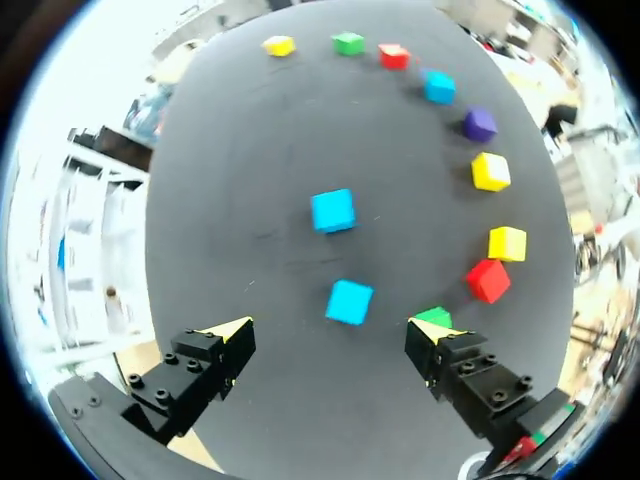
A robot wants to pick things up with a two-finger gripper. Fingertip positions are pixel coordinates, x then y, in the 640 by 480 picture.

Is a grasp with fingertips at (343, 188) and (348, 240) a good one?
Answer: Yes

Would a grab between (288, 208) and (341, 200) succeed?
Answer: No

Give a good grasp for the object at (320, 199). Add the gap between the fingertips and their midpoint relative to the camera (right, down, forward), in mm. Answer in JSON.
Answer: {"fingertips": [[309, 220], [364, 209]], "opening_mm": 55, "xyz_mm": [7, -28, 201]}

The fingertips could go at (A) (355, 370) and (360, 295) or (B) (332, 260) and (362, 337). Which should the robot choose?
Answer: B

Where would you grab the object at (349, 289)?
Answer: [[323, 292], [379, 305]]

